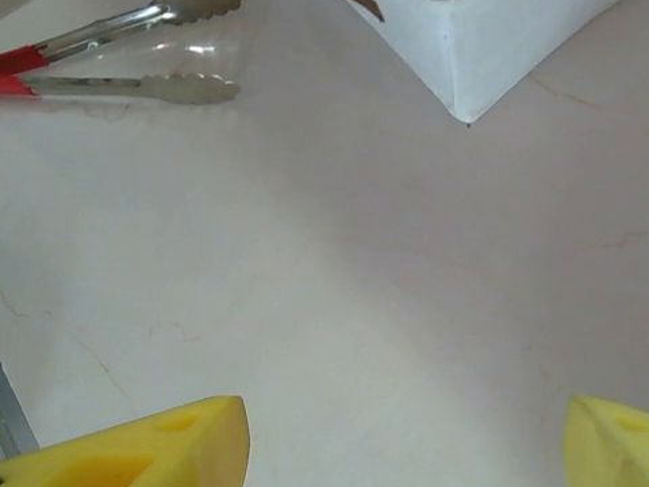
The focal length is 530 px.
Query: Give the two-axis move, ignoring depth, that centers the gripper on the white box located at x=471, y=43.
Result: 4.0 centimeters to the right, 3.2 centimeters up
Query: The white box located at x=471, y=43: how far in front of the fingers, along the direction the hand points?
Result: 26.3 centimeters
